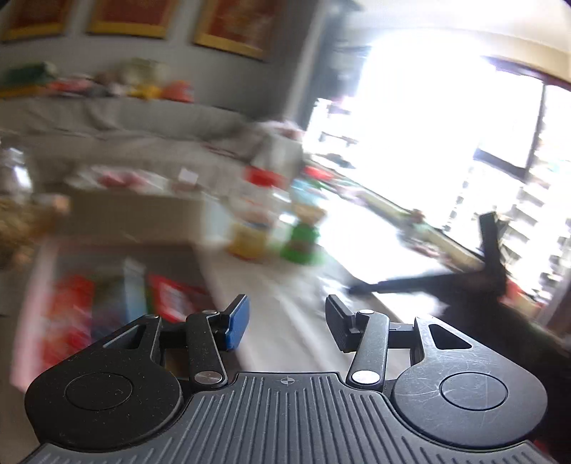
Query: Find the distance between pixel (409, 50) and the camera.
A. 346 cm
B. 490 cm
C. 693 cm
D. 245 cm
Result: D
Query: pixel (244, 118) or pixel (451, 343) nearer to camera
A. pixel (244, 118)
B. pixel (451, 343)
Result: B
Query: Give me the range from the camera to pixel (271, 107).
A. 207 cm
B. 705 cm
C. 113 cm
D. 382 cm
Result: A
Query: Distance from camera: which is greater, pixel (455, 226) or pixel (360, 255)?
A. pixel (360, 255)
B. pixel (455, 226)
Result: B
Query: What's the depth to pixel (196, 392)?
A. 24 cm
B. 12 cm
C. 6 cm
Result: C
